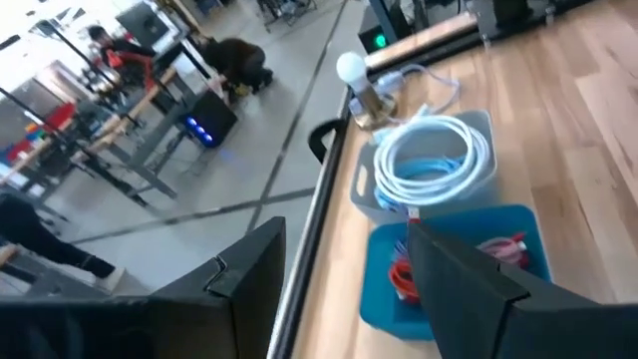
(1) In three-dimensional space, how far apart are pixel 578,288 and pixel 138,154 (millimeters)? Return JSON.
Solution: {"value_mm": 4008}
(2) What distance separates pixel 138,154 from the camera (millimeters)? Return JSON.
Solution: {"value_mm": 3578}
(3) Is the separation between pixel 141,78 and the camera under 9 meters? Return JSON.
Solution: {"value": true}
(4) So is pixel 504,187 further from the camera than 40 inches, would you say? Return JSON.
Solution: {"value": false}
